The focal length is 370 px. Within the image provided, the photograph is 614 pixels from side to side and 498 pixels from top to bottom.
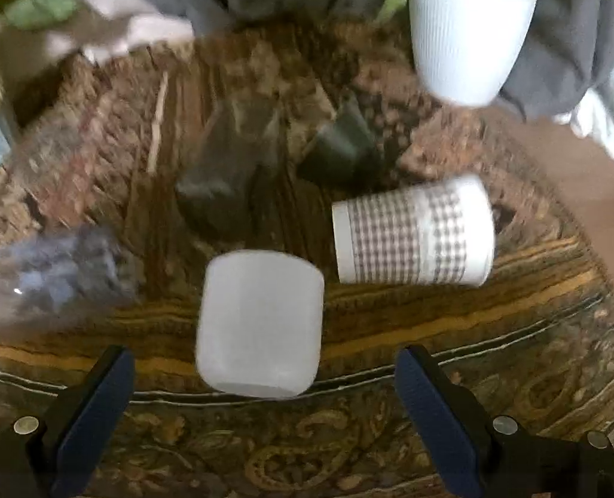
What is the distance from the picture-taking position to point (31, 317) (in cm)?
19.5

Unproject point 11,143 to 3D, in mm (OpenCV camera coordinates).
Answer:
(-396, -146, 366)

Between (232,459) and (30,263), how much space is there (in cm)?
17.7

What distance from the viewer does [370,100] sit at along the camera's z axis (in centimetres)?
37.7

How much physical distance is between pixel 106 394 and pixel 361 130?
24.4 cm

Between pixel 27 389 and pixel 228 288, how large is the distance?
0.19 metres

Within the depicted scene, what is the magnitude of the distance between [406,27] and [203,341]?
457mm

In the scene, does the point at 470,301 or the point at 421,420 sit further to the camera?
the point at 470,301

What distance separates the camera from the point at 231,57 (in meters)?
0.44

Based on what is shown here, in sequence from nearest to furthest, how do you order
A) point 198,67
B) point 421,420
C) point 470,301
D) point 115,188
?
point 421,420 < point 470,301 < point 115,188 < point 198,67

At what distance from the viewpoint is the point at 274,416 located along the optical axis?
20.1cm

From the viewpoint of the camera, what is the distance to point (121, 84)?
428 millimetres

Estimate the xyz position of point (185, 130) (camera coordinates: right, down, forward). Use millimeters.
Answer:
(-124, -124, 354)

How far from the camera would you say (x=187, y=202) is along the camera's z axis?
234 mm

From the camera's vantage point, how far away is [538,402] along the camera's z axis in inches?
7.71

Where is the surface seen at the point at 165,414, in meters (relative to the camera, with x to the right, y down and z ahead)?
(-0.085, 0.103, 0.199)

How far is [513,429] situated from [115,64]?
598mm

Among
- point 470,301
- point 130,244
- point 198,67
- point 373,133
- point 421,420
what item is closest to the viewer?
point 421,420

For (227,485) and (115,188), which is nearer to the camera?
(227,485)

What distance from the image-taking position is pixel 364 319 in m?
0.24

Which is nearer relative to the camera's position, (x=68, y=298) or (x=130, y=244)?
(x=68, y=298)

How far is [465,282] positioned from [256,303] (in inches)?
5.20

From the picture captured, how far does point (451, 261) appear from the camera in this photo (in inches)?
8.12
